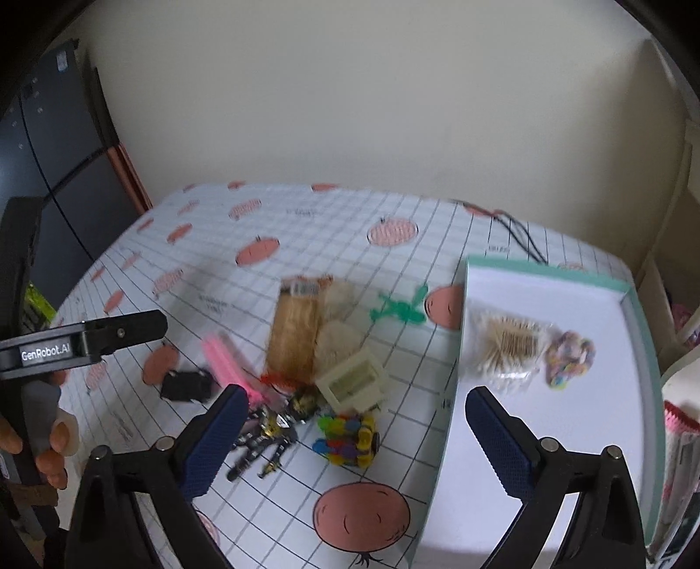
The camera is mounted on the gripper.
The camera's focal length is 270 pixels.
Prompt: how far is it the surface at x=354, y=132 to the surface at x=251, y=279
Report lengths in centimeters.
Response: 34.5 cm

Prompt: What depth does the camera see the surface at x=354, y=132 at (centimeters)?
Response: 44.0 cm

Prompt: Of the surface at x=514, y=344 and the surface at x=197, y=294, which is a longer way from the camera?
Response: the surface at x=197, y=294

